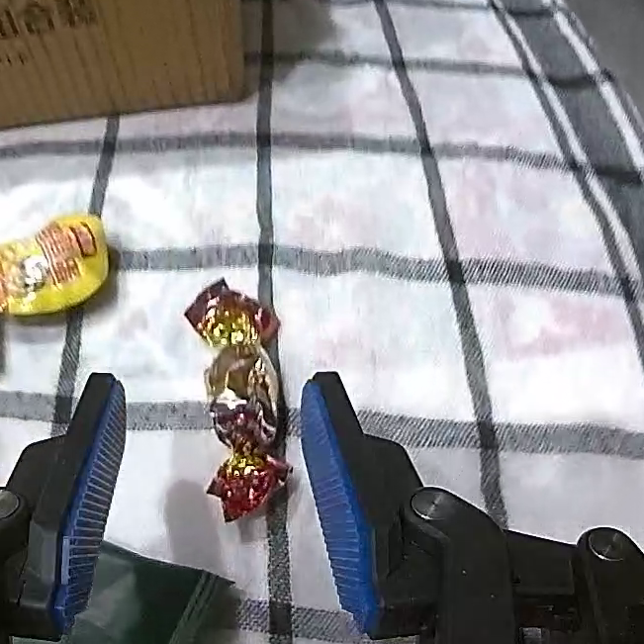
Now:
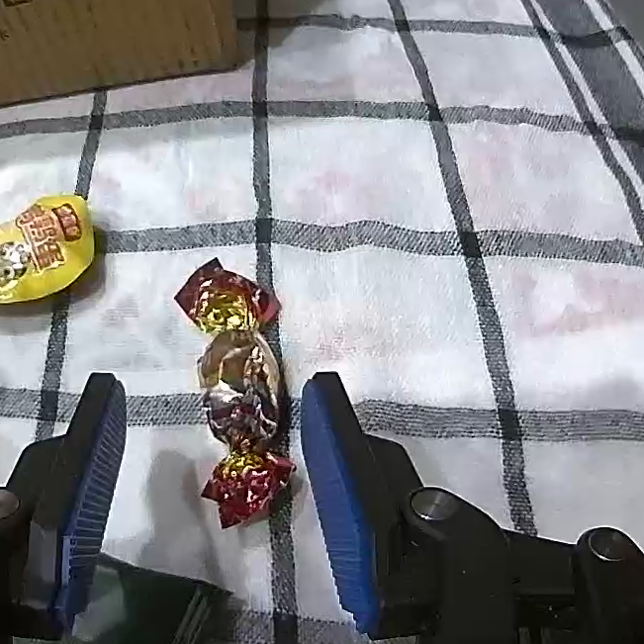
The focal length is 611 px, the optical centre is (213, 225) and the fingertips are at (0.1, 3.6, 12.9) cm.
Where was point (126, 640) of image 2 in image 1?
[133, 626]
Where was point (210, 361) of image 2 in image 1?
[217, 371]
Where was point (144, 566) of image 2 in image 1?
[153, 556]
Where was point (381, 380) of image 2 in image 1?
[369, 394]
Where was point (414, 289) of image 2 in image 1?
[402, 311]
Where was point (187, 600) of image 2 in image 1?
[191, 590]
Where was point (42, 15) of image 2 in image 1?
[62, 43]
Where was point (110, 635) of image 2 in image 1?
[119, 621]
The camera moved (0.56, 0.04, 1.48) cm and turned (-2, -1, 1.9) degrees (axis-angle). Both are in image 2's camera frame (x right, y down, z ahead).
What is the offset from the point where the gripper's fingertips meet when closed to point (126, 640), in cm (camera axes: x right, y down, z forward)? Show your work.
In image 1: (133, 626)
Lens distortion: too large to triangulate
Depth ~ 10.9 cm
Right of the camera ~ -1.9 cm
Down from the camera ~ 9.0 cm
From the fingertips = (right, down, depth) - fingertips = (-1.9, 9.0, 10.9) - (0.1, 3.6, 12.9) = (-2.0, 5.4, -2.0) cm
Between the fingers? no
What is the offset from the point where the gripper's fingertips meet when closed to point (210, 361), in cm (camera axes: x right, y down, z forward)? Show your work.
In image 1: (217, 371)
Lens distortion: small
Without the rotation = (217, 371) rotated by (2, 1, -1.9) degrees = (232, 348)
Shift in x = 232 - 210 = 22 px
Pixels from centre = 232 - 213 = 19 px
Depth = (focal length * move right - pixels from centre * move ahead) / shift = (611 * 0.56 - 19 * 1.48) / 22 = (342.16 - 28.12) / 22 = 314.04 / 22 = 14.3 cm
Right of the camera = (x - centre x) * depth / focal length = (210 - 213) * 14.3 / 611 = -0.1 cm
Down from the camera = (y - centre y) * depth / focal length = (361 - 225) * 14.3 / 611 = 3.2 cm
From the fingertips = (right, down, depth) - fingertips = (-0.1, 3.2, 14.3) - (0.1, 3.6, 12.9) = (-0.2, -0.4, 1.4) cm
Between the fingers? maybe
